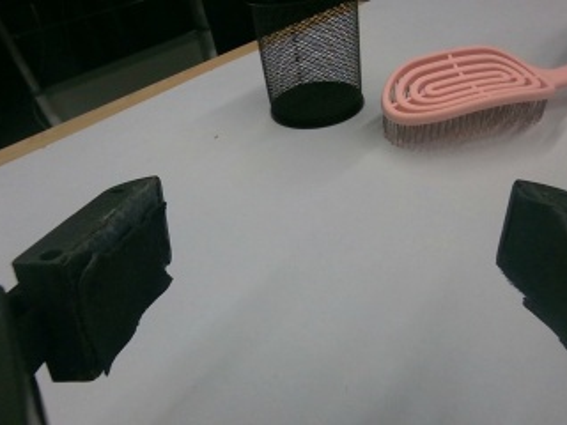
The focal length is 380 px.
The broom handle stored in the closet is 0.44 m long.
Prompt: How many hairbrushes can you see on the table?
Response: There is one hairbrush on the table.

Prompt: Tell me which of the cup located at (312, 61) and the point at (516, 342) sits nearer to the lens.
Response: point at (516, 342)

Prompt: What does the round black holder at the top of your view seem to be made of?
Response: Black metal mesh

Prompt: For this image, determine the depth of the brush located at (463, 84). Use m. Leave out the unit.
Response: 0.262

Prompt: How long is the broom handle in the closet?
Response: 0.44 m

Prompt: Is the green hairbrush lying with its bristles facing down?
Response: The bristles do face down, but the hairbrush is pink, not green.

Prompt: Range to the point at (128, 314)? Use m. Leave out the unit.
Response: 0.081

